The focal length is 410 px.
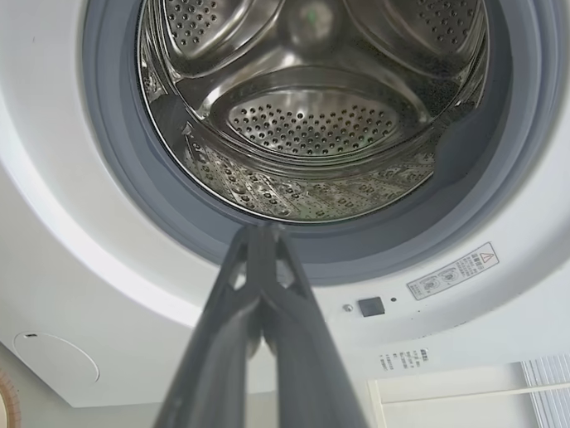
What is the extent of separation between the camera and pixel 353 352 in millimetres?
428

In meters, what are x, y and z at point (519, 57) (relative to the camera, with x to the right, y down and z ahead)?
(0.152, -0.102, 0.268)

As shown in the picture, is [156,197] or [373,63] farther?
[373,63]

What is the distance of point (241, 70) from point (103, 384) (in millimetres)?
512

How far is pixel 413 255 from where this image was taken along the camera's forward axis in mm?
371

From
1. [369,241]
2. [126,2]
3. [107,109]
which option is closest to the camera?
[126,2]

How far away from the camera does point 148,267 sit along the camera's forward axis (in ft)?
1.36

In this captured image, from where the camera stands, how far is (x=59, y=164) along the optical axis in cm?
35.5

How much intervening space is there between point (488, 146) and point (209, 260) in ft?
0.87

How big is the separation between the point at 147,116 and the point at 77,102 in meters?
0.08

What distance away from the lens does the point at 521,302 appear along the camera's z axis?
366 millimetres

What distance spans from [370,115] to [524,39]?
17.61 inches

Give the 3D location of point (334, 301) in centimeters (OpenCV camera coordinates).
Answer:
(4.9, 8.9, 41.6)

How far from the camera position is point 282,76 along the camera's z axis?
671 millimetres

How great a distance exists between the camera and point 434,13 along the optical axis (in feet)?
1.95

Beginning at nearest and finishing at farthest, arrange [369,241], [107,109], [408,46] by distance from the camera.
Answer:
[107,109]
[369,241]
[408,46]

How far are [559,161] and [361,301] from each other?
209 mm

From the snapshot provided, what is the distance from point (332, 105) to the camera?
697mm

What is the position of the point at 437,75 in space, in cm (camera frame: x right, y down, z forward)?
(23.8, -21.8, 64.7)

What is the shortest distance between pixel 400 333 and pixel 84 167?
34.0 cm

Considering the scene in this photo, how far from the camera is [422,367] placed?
431 mm

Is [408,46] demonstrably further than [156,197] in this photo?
Yes
